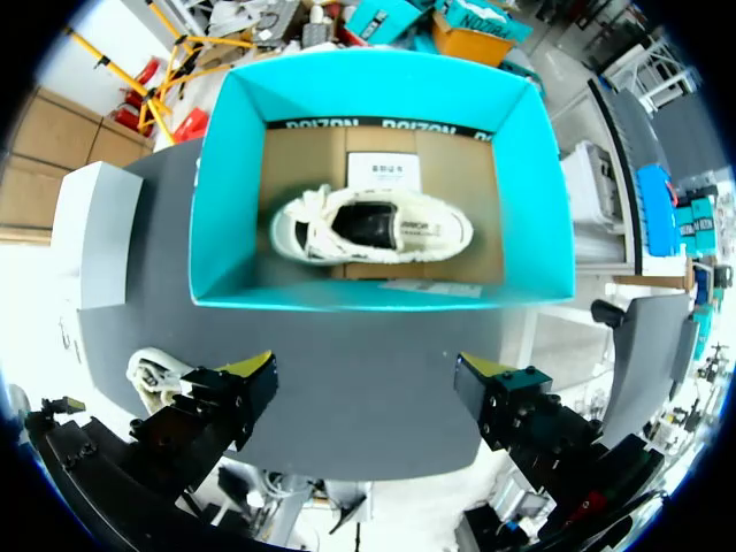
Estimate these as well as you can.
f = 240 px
Taking depth into account, what's the distance between point 340,159 and point 526,140? Use a full sentence.

The 3D distance between point 340,159 and point 526,140 comes to 27.7 cm.

Taking depth into account, what's the distance between point 483,102 and point 441,168? Use a full sentence.

The 3D distance between point 483,102 and point 441,168 comes to 12.9 cm.

Taking depth into account, what's the distance between point 219,452 and point 434,167? Use a full sentence.

The 3D distance between point 219,452 and point 434,167 comes to 39.4 cm.

what is distance of point 340,159 to the camera
Use a full sentence.

The estimated depth of point 340,159 from the camera is 34.2 cm.

Let me know the depth of point 526,140. Use a full sentence.

The distance from the camera to point 526,140 comes out to 24.7 cm.

